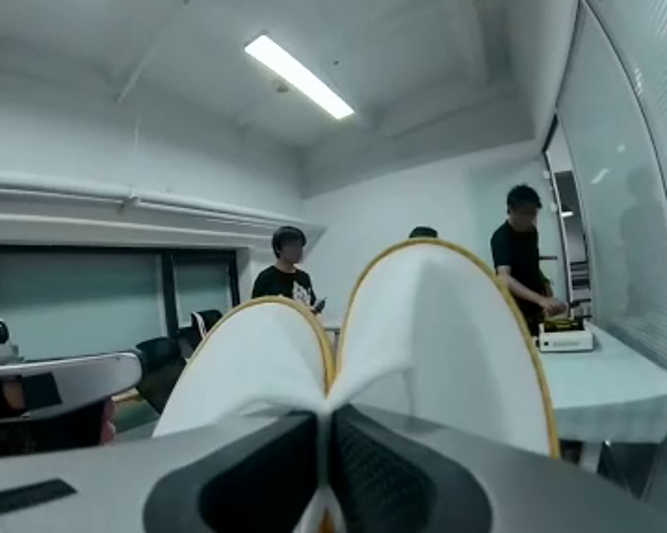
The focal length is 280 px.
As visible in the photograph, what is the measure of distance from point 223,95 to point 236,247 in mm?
1748

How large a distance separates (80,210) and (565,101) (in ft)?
11.806

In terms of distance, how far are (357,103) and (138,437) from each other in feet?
13.940

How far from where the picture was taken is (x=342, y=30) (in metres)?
2.061

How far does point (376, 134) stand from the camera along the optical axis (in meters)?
3.486

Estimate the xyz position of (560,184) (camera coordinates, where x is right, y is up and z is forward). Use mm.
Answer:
(2202, 802, 2256)

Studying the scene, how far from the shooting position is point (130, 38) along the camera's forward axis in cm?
159.9

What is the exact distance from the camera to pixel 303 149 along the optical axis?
4.157 meters

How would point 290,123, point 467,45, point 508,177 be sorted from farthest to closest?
point 290,123 → point 508,177 → point 467,45

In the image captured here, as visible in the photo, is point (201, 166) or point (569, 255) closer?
point (569, 255)

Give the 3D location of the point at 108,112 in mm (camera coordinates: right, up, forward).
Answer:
(-2004, 1393, 1929)

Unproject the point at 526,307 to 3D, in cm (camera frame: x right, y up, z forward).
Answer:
(130.3, -27.1, 167.3)

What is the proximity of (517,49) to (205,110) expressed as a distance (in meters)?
3.274

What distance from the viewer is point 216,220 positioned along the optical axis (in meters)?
2.632

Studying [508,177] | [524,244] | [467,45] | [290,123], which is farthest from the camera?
[290,123]

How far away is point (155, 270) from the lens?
256.9 centimetres

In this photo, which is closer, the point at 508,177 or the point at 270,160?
the point at 508,177

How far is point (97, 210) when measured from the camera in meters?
1.862

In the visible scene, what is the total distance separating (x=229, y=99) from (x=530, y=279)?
328.5 cm

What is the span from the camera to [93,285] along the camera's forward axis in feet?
6.717

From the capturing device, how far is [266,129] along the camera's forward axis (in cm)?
346.7

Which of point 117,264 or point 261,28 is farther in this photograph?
point 117,264

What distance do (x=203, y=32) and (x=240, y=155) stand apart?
1532 millimetres
